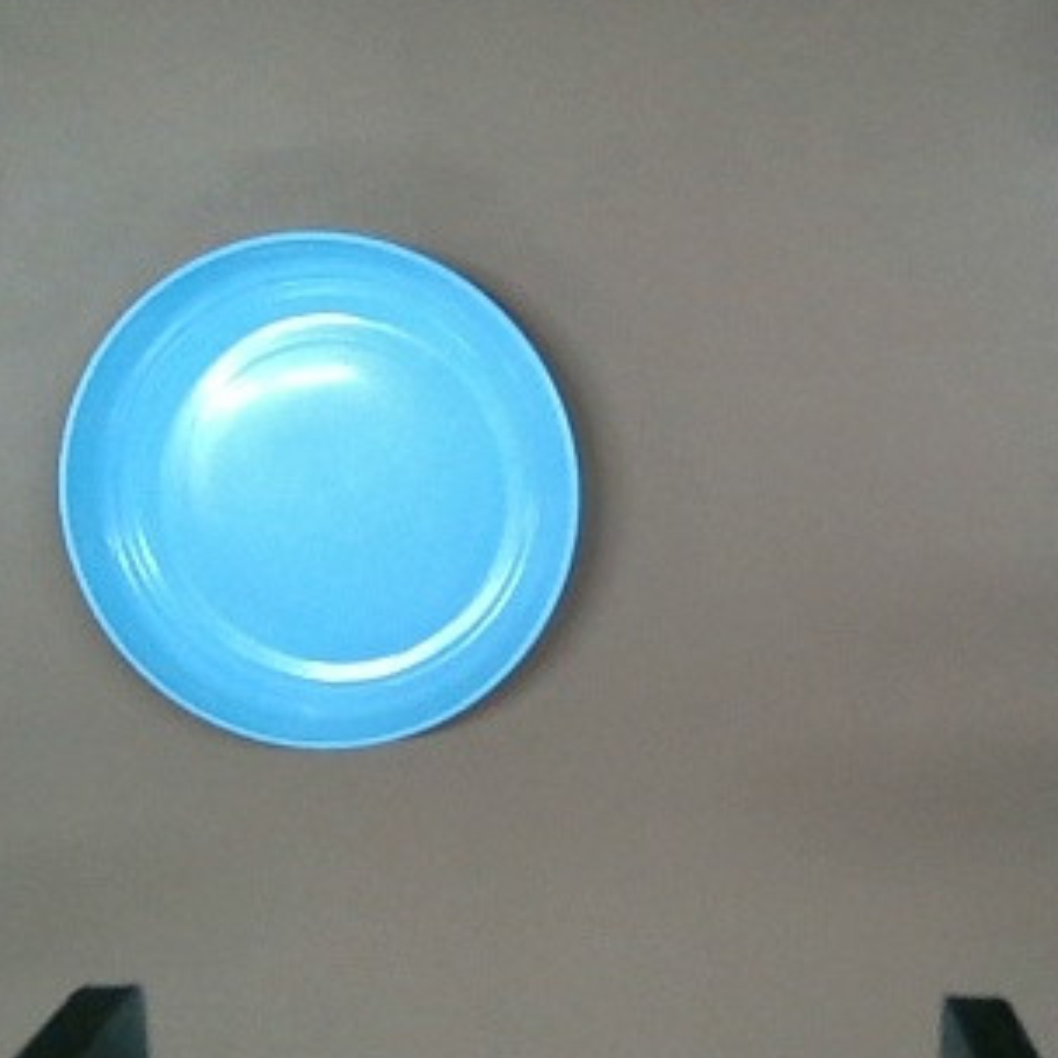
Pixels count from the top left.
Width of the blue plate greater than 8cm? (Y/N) Y
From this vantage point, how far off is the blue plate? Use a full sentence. The z-distance from the camera to the blue plate is 53.5cm.
